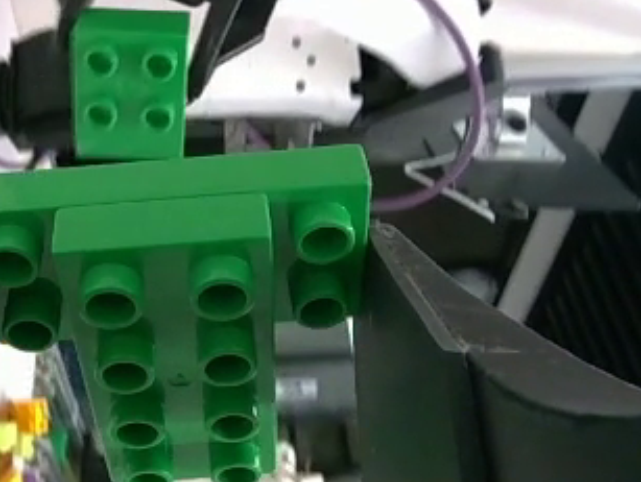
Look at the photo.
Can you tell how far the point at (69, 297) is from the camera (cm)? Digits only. 12.0
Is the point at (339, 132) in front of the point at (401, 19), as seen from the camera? No
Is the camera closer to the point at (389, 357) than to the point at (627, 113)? Yes
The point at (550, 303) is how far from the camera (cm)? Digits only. 465.5
